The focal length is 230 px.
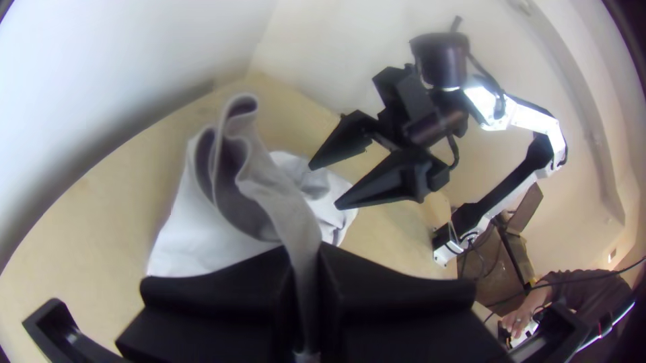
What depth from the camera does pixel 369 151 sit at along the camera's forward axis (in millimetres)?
632

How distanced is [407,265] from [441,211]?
0.302 metres

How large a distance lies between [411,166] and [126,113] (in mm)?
658

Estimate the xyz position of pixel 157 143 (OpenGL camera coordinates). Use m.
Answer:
(-0.260, 0.074, -0.341)

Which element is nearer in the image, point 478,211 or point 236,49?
point 478,211

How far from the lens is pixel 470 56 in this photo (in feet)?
0.597

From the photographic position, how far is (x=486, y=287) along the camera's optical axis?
689mm

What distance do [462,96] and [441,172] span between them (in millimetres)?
110

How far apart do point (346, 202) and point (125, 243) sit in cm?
27.8

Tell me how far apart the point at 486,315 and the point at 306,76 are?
1.245 metres

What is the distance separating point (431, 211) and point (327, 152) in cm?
46.9

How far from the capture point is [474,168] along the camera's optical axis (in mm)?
1170

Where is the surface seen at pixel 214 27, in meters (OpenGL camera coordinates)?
(-0.287, 0.495, -0.556)

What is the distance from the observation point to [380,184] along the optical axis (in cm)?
20.6

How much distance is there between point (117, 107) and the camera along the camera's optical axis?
1.362 feet

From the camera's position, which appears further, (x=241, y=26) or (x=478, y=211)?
(x=241, y=26)

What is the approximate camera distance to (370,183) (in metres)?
0.205

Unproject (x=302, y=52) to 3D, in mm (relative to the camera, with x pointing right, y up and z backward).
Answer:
(-21, 657, -1009)

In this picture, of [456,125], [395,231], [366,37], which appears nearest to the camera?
[456,125]

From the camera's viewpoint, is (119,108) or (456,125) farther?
(119,108)

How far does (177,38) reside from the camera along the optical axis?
46.3cm

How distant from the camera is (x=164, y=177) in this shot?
0.311 metres

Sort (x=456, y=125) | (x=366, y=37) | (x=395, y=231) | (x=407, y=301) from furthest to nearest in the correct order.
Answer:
(x=366, y=37)
(x=395, y=231)
(x=456, y=125)
(x=407, y=301)
